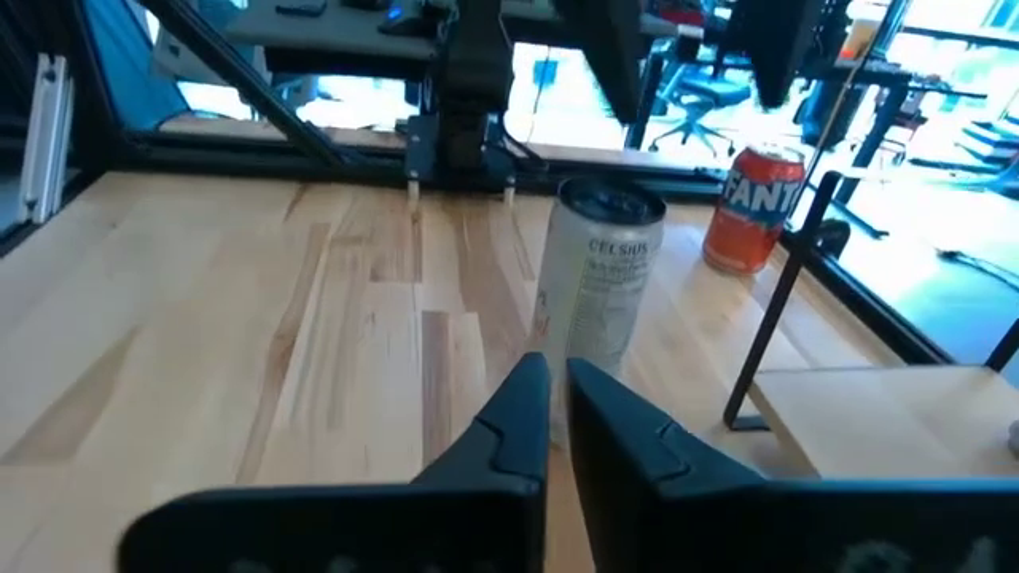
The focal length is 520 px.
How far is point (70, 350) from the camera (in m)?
0.327
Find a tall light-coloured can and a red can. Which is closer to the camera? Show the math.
Tall light-coloured can: at (602, 239), depth ≈ 23.0 cm
Red can: at (761, 190), depth ≈ 46.7 cm
Compare the depths: 23.0 < 46.7
Closer: tall light-coloured can
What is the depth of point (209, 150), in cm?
56.3
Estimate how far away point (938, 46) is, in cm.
373.3
